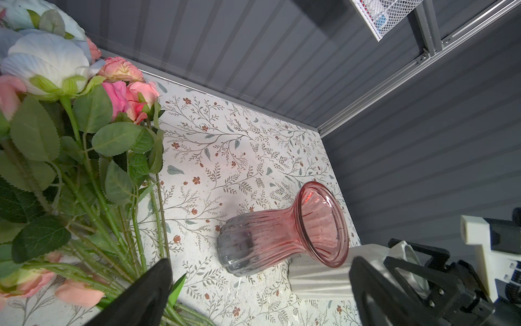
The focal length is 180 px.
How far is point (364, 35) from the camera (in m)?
0.502
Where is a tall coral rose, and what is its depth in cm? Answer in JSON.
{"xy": [118, 69], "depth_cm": 31.1}
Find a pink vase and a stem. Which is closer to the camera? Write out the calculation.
Pink vase: at (259, 238), depth ≈ 27.2 cm
Stem: at (64, 99), depth ≈ 20.5 cm
Compare the depths: 20.5 < 27.2
Closer to the camera: stem
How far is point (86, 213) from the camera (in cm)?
21.9
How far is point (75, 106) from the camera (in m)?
0.218
